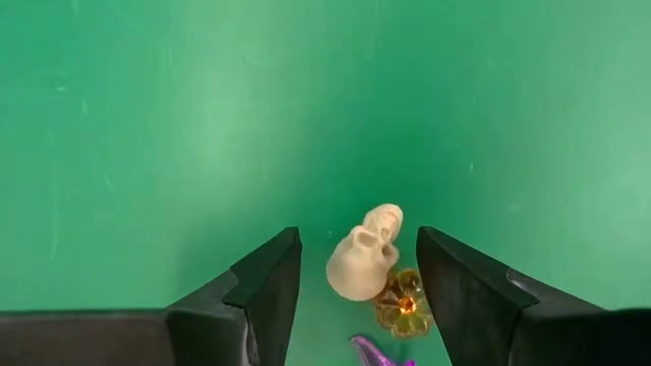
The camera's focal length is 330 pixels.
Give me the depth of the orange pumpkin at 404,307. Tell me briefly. Roughly 11.6 centimetres from the viewpoint.
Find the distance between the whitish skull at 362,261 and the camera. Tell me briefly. About 10.6 centimetres.
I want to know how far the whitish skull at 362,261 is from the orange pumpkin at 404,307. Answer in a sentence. I get 2.6 centimetres.
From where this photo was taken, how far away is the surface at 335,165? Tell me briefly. Somewhere near 11.9 centimetres.
